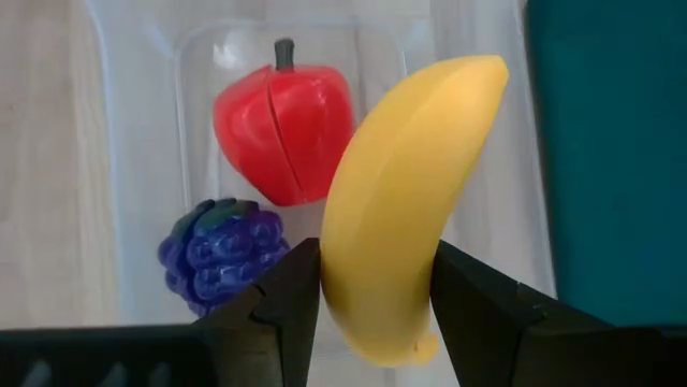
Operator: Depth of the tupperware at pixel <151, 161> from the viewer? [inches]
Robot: Its depth is about 6.7 inches.
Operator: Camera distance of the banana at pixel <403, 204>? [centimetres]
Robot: Close to 8.7 centimetres.
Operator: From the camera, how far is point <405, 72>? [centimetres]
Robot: It's about 19.3 centimetres away.
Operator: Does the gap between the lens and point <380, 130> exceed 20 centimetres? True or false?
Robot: false
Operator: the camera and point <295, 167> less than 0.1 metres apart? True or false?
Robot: false
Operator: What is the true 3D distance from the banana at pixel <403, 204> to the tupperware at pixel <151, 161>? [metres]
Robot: Roughly 0.139 metres in a straight line.
